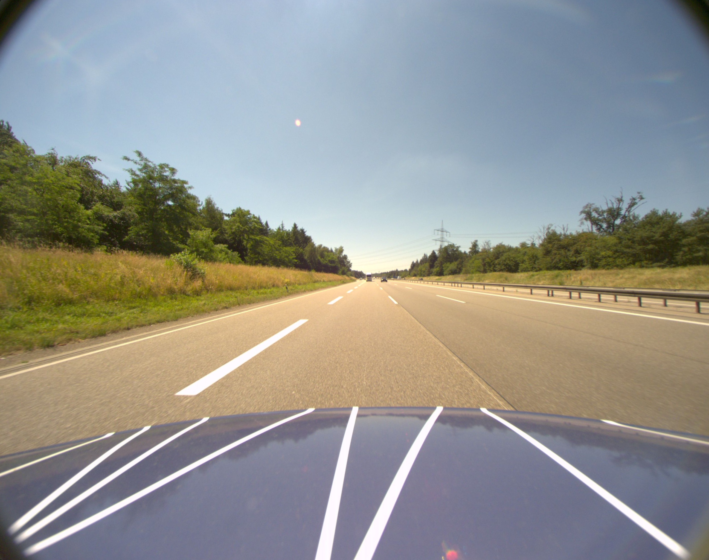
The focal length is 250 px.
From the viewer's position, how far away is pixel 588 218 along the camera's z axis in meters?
74.3

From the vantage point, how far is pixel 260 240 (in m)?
53.6

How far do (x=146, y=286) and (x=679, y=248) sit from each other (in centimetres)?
7609

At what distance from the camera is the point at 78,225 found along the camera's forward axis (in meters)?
19.1

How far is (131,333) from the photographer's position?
7.96m

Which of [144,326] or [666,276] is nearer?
[144,326]

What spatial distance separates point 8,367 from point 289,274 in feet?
91.2

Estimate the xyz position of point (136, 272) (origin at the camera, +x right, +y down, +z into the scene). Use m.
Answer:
(-10.49, -0.50, 11.92)

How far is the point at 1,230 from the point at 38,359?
2068 cm

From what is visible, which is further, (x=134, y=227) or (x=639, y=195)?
(x=639, y=195)

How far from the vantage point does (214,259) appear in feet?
108

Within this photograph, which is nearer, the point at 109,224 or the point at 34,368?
the point at 34,368

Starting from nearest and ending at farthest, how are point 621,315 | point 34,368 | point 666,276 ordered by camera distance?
1. point 34,368
2. point 621,315
3. point 666,276

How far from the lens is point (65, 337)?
665cm

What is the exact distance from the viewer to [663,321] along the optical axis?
816cm

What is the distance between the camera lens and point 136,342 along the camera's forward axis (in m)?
7.15

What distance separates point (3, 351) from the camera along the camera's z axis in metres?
5.51

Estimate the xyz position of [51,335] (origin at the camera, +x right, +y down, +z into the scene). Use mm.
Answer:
(-8059, 1401, 6593)

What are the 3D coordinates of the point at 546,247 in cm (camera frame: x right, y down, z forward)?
(5330, -997, 6958)

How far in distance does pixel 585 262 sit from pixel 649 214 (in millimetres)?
13438

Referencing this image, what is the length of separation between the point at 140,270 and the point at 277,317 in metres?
7.71

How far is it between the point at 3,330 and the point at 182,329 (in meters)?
3.78

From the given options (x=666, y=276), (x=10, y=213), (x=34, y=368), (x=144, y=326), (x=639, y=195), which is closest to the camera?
(x=34, y=368)
